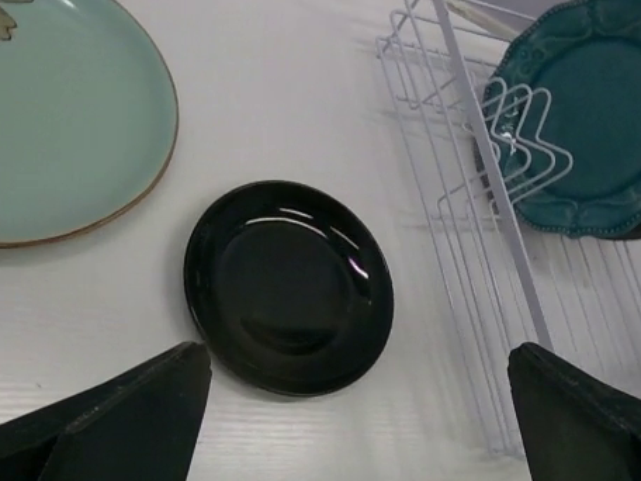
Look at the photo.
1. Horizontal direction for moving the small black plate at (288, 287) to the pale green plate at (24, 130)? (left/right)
Left.
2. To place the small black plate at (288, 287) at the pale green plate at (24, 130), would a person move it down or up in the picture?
Up.
